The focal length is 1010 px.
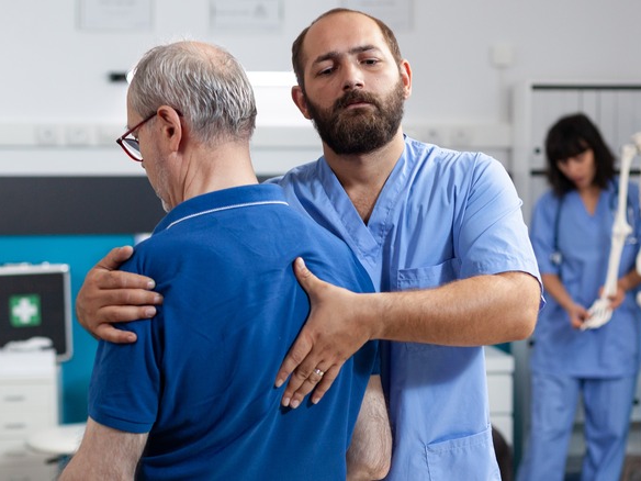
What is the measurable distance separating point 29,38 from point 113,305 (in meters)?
3.57

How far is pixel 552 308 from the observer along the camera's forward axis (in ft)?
13.2

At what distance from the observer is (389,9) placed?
179 inches

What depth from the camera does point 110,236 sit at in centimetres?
448

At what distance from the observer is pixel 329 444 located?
4.16 feet

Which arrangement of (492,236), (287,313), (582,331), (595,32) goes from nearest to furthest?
(287,313) < (492,236) < (582,331) < (595,32)

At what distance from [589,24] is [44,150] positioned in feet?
8.31

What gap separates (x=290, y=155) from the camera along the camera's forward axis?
4538mm

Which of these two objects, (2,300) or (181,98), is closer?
(181,98)

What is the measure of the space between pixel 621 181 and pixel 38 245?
2465 mm

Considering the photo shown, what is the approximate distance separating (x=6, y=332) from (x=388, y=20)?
6.99ft

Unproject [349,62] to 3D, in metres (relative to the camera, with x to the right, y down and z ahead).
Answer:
(0.04, -0.26, 1.49)

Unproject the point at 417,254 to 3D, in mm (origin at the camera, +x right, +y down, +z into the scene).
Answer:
(147, 21, 1530)

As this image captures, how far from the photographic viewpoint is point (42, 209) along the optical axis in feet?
14.6

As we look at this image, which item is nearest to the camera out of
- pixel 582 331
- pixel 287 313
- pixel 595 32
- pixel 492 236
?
pixel 287 313

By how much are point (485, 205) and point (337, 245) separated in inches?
12.3

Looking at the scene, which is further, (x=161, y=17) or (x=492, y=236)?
(x=161, y=17)

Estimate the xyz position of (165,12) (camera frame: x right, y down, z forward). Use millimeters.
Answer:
(-682, -1001, 4479)

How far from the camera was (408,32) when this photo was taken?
181 inches

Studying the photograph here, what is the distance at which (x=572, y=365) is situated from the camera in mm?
3988

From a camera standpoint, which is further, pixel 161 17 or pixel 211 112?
pixel 161 17

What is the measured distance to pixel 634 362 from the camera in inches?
157

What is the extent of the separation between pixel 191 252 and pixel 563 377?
3.12 meters
